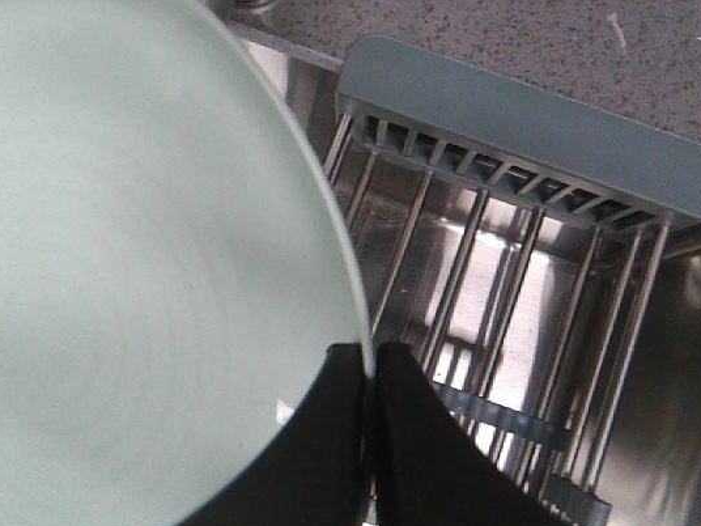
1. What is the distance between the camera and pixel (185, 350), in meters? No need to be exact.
0.15
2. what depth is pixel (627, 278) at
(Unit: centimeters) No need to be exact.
36
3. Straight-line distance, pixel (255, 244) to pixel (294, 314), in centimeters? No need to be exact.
2
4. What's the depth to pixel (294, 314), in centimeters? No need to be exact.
14
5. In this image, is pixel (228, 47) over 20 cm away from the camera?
No.
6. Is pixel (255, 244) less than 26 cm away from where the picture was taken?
Yes.
